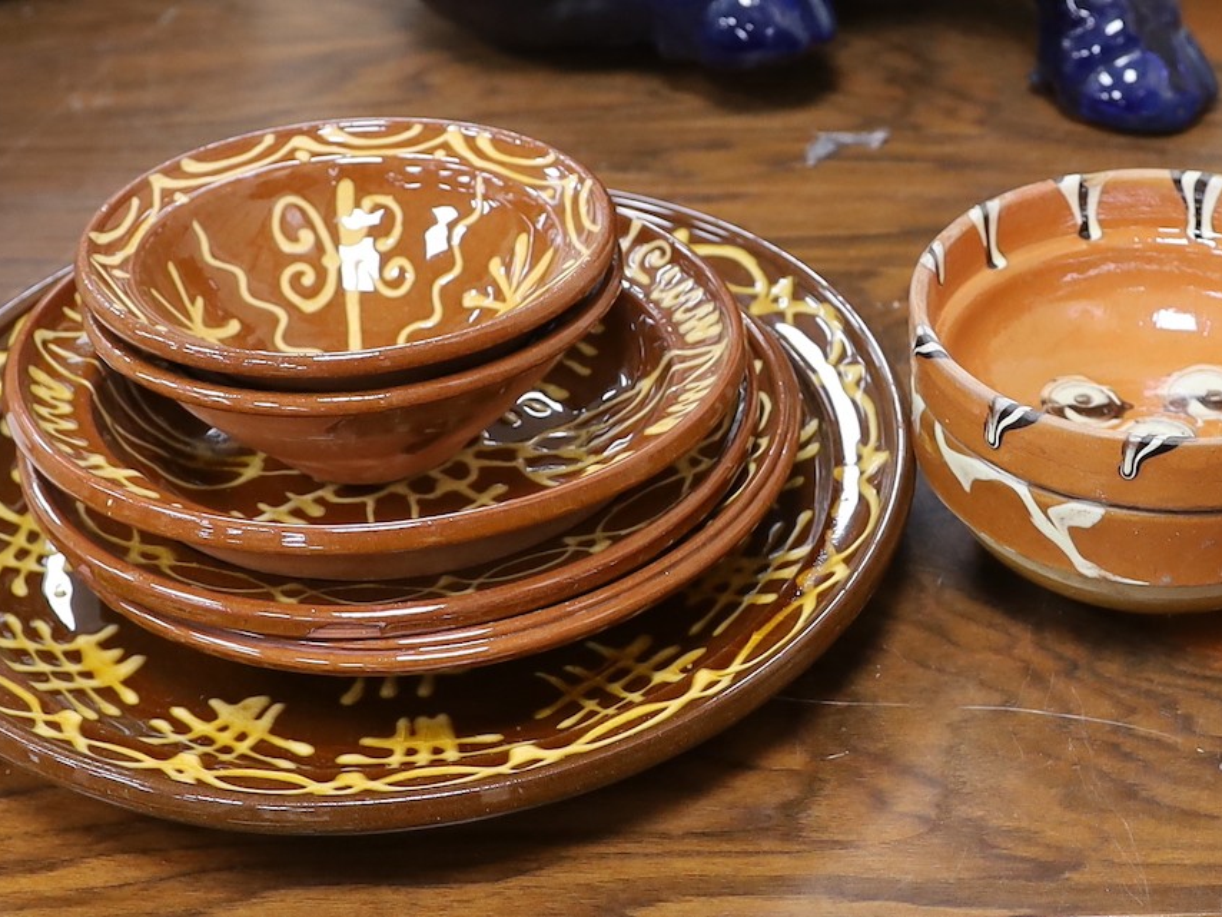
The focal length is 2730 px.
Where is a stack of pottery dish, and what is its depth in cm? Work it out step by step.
Position in the image: (388, 405)
Opposite edges: (7, 389), (800, 419)
Size in pixels = sqrt((800 - 7)^2 + (419 - 389)^2) = 794 px
Physical size: about 26.5 cm
Depth = focal length * physical size / size in pixels = 2730 * 26.5 / 794 = 91.1 cm
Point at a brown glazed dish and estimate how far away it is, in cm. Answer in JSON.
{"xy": [367, 728], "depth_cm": 87.1}
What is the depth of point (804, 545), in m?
0.93
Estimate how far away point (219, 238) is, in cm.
95.7
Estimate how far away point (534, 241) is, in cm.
96.3
